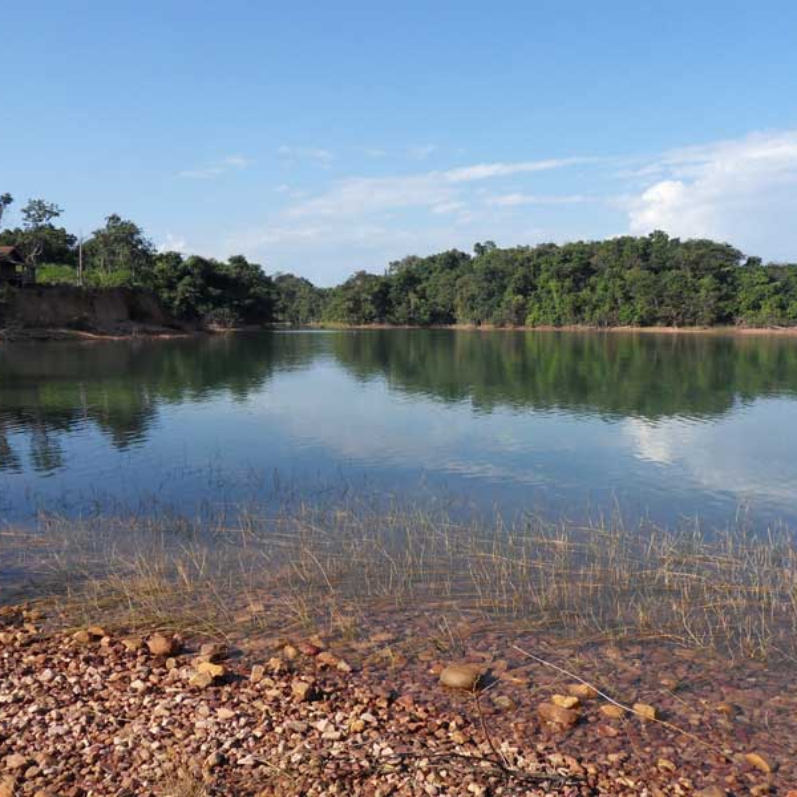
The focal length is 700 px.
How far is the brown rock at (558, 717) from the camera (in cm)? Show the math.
Edges: (537, 711), (578, 721)
True size ≈ 37.9 cm
Apparent size = √((578 − 537)² + (721 − 711)²) = 42 px
Depth = focal length × true size ÷ apparent size = 700 × 37.9 ÷ 42 = 631.7 cm
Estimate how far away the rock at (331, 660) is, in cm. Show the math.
Edges: (315, 658), (352, 667)
True size ≈ 40.4 cm
Apparent size = √((352 − 315)² + (667 − 658)²) = 38 px
Depth = focal length × true size ÷ apparent size = 700 × 40.4 ÷ 38 = 744.2 cm
